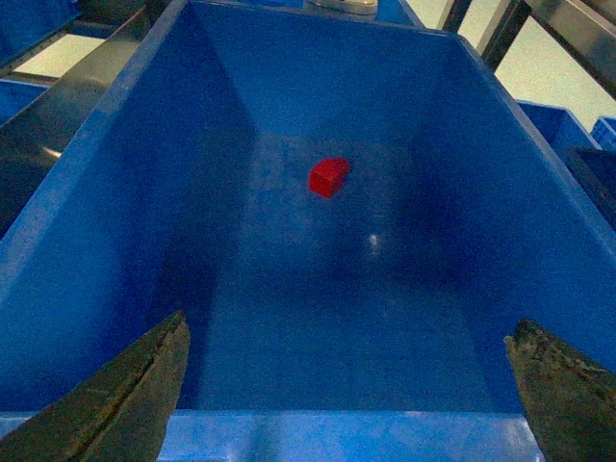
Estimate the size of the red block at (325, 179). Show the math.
Physical span ≈ 5.6 cm
Edges: (318, 195), (336, 157)
Span in the image = √((336 − 318)² + (195 − 157)²) = 42 px
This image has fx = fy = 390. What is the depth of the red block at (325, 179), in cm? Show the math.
Distance from the camera = focal length × physical span ÷ span in the image = 390 × 5.6 ÷ 42 = 52.0 cm
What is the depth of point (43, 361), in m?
0.197
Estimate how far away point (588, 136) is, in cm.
110.7
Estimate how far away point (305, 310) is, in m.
0.385
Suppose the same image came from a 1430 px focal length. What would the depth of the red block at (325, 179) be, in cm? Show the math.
Distance from the camera = focal length × physical span ÷ span in the image = 1430 × 5.6 ÷ 42 = 190.7 cm
